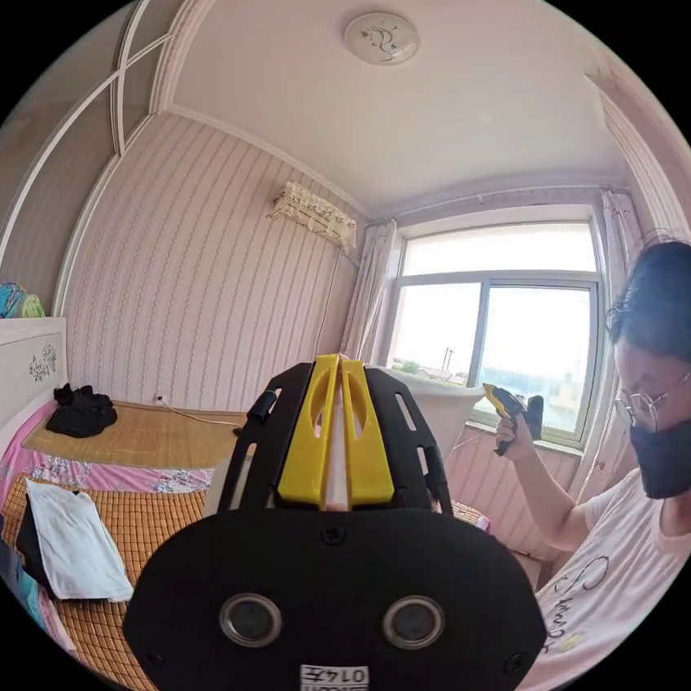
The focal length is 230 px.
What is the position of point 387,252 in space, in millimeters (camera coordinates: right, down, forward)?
(491, -1093, 2563)

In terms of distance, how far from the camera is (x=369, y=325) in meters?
2.60

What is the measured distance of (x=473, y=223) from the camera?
2083mm

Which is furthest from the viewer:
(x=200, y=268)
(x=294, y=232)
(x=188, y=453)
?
(x=294, y=232)

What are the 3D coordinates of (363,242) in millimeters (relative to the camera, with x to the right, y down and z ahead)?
(233, -1324, 2777)

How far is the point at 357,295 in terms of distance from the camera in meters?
2.71

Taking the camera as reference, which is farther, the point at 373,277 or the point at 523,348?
the point at 373,277

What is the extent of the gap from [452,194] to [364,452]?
9.322ft

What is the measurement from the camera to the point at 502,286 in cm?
191.7

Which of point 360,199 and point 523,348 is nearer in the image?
point 523,348

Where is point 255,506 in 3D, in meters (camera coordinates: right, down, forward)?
(-0.025, 0.045, 0.052)

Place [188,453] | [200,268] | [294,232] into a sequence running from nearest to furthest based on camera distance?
[188,453] < [200,268] < [294,232]

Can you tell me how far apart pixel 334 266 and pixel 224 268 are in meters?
1.21

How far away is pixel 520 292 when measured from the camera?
1.77m

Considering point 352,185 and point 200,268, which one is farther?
point 352,185

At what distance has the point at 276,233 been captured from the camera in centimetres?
194.6

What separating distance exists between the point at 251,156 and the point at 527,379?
10.426 ft

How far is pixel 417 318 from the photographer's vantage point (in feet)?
8.78

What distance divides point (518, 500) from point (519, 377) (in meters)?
1.04

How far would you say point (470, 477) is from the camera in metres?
1.52

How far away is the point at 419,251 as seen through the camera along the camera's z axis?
9.227 ft

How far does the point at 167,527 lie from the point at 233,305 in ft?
5.48

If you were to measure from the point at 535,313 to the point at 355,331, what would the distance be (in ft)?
6.17
